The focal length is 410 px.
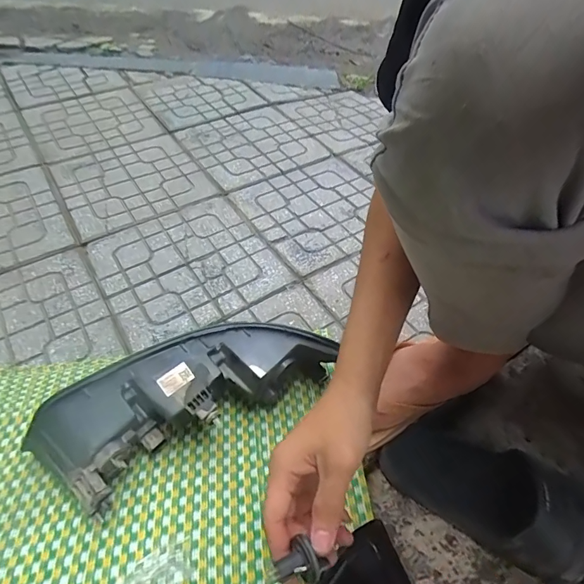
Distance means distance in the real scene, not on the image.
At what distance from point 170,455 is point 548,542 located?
421 millimetres

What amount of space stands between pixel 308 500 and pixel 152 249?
553 millimetres

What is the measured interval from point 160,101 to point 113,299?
68.9 centimetres

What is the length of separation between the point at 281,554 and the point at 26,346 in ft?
1.716

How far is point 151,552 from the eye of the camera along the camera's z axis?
17.41 inches

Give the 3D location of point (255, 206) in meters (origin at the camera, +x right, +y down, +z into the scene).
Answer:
(-0.075, -0.174, 0.842)

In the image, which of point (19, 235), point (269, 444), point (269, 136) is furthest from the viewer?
point (269, 136)

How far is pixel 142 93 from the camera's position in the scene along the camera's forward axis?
1140 millimetres

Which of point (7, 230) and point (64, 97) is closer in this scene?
point (7, 230)

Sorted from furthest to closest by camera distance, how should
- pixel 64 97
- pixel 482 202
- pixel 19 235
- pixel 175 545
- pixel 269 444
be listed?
pixel 64 97, pixel 19 235, pixel 269 444, pixel 175 545, pixel 482 202

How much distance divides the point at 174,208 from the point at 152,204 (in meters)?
0.045

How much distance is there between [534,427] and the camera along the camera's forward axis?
1.791 ft

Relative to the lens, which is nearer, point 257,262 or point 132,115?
point 257,262

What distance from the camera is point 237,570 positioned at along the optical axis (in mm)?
438

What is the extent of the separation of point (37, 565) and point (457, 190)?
1.799 ft

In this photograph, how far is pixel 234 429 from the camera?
53.5 cm

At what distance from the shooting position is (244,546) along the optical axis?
0.453 metres

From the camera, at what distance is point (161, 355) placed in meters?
0.502

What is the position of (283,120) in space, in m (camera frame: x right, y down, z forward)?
(-0.022, -0.447, 1.070)

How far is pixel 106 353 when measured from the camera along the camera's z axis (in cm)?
62.3

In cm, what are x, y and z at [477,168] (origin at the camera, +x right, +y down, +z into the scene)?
(8.1, -5.4, 17.9)

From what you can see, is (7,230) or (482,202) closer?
(482,202)

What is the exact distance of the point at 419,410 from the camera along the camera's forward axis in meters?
0.514
